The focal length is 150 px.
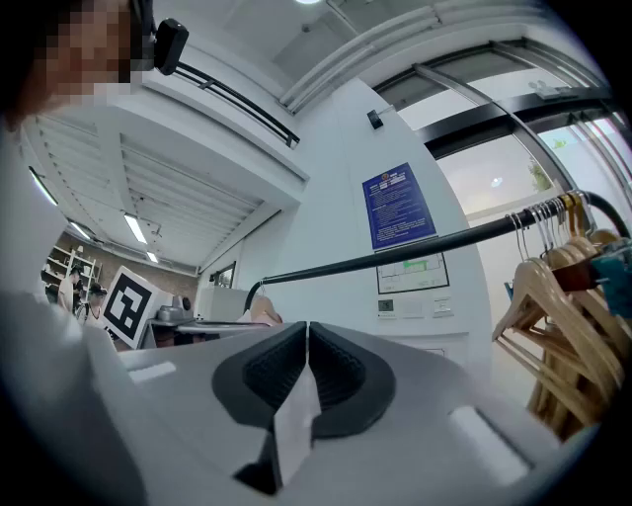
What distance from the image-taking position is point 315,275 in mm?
344

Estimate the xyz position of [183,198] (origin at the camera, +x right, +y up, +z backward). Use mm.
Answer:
(-1684, 669, -1496)

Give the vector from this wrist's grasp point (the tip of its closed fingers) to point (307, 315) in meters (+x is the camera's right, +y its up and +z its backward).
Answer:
(-0.035, -0.358, -0.783)

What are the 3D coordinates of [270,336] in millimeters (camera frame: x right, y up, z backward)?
(-27, -52, -81)

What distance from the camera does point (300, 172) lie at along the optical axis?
132.3cm

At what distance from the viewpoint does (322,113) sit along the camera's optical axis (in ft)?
5.63

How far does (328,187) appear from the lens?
1.11 meters

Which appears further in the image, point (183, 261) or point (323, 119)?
point (183, 261)

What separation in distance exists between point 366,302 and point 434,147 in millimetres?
1283

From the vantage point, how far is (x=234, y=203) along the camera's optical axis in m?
1.72

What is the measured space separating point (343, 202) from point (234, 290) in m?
1.11

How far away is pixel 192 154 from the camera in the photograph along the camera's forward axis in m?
0.79

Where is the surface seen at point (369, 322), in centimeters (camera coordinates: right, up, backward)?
(25.2, -32.9, -61.5)

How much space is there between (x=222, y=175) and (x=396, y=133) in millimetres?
1325

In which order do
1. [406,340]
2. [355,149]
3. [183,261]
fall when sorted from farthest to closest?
1. [183,261]
2. [355,149]
3. [406,340]

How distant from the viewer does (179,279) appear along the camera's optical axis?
4371 mm

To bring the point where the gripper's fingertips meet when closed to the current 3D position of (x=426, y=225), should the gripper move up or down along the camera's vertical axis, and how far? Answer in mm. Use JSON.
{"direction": "up", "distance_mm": 159}

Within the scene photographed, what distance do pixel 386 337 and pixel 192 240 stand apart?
3.67 m

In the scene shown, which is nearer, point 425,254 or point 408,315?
point 425,254

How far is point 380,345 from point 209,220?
2652 millimetres

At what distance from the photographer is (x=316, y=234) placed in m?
1.05

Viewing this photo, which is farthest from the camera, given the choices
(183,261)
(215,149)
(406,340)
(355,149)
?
(183,261)

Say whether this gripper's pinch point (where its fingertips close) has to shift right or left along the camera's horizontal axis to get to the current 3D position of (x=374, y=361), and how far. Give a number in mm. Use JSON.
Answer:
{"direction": "right", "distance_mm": 35}

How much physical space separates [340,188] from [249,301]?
90.9 cm

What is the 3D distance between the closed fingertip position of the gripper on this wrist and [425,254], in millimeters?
210

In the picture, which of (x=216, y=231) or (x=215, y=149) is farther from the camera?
(x=216, y=231)

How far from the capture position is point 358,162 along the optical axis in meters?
0.95
